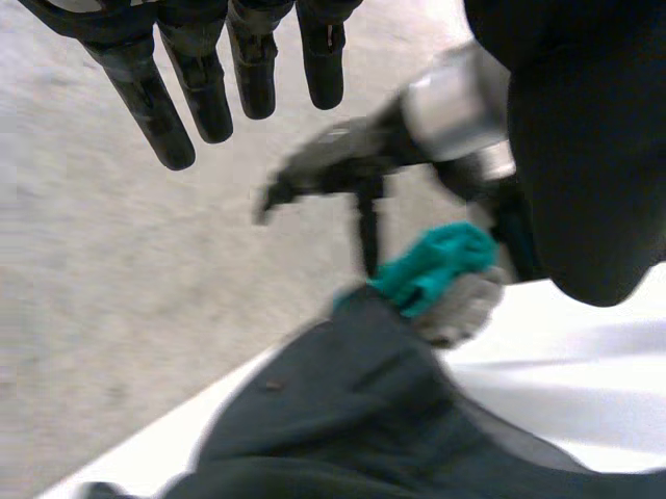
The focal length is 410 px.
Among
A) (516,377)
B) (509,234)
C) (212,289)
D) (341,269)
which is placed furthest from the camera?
(509,234)

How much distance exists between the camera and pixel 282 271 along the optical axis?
89.7cm

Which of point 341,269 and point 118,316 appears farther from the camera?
point 341,269

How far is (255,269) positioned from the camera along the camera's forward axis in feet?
2.78

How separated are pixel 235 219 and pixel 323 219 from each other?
25.2 cm

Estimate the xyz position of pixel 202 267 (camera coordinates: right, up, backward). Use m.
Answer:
(-0.246, -0.027, -0.763)

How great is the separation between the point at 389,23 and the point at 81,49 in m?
1.10

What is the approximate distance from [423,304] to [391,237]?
747 mm

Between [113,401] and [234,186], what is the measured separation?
45.3 cm

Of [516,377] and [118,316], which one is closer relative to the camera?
[516,377]

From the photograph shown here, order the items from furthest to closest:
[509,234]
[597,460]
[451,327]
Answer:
[509,234], [451,327], [597,460]

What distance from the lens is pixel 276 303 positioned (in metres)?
0.87

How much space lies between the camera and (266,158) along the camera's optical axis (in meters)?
0.93

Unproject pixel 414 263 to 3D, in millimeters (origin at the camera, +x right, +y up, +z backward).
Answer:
(95, -12, -485)

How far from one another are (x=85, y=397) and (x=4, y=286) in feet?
0.63

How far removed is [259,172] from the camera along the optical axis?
2.978 ft

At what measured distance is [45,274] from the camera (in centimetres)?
58.5

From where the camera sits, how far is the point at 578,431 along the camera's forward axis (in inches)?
11.00

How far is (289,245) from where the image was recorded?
3.039 feet

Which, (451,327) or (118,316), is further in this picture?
(118,316)

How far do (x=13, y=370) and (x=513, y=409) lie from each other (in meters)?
0.61

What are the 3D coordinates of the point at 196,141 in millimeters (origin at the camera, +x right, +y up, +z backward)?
(-273, 221, -807)

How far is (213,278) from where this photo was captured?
0.78 metres
